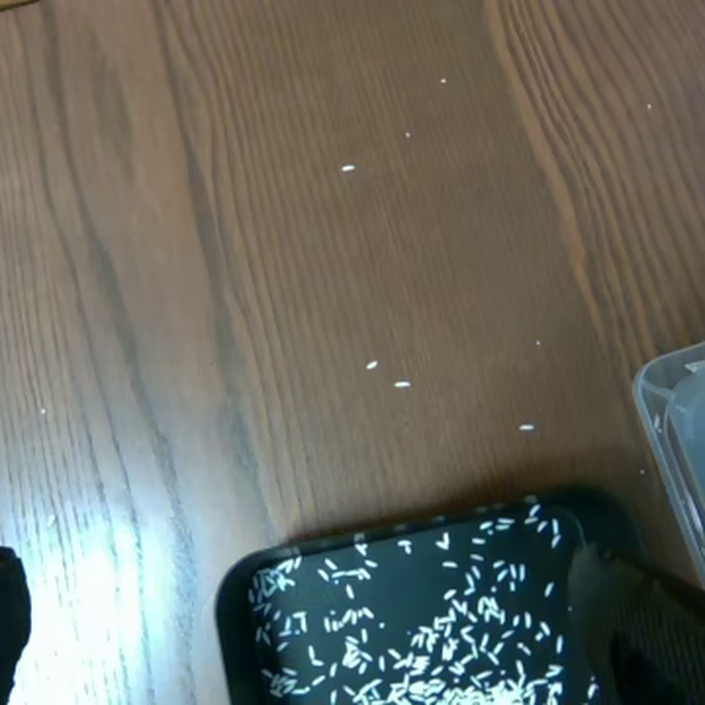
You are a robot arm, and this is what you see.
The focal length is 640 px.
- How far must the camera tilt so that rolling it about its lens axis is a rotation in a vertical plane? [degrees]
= 77
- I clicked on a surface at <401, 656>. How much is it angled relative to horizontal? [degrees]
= 0
